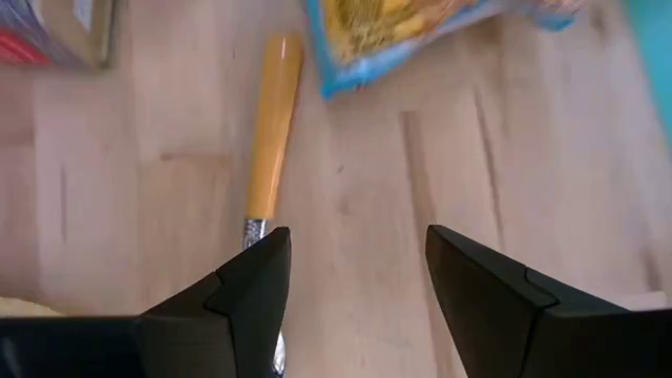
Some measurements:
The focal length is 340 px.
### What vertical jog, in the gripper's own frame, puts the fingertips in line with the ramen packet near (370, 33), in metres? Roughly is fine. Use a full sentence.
The TCP, moving up or down in the gripper's own frame to center on the ramen packet near (370, 33), needs to go 0.06m up.

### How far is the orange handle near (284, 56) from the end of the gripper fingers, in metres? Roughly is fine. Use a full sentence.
Right now, the orange handle near (284, 56) is 0.11m from the gripper tips.

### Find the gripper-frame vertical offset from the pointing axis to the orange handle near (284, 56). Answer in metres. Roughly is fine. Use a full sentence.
In the end effector's frame, the vertical correction needed to align with the orange handle near (284, 56) is 0.06m up.

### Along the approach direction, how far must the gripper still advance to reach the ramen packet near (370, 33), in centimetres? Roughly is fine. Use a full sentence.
Only counting the approach direction, the ramen packet near (370, 33) is forward of the fingertip plane by 5cm.

